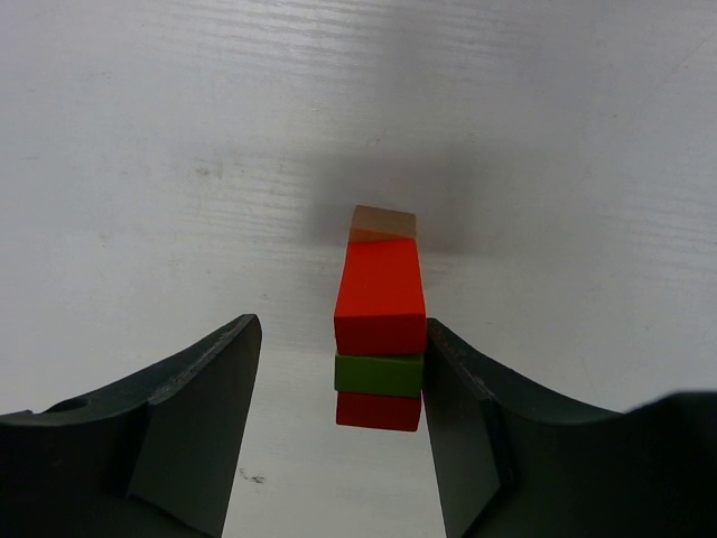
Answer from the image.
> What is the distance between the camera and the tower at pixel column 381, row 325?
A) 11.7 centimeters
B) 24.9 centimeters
A)
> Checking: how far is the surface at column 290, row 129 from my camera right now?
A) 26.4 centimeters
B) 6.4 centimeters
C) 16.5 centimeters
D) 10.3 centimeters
C)
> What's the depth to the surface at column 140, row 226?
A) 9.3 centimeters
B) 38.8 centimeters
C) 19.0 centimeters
C)
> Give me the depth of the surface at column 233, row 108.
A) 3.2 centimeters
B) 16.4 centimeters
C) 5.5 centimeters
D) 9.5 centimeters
B)
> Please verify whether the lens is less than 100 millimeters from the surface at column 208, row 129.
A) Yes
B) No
B)
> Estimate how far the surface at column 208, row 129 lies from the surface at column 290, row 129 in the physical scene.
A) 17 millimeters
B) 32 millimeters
B)
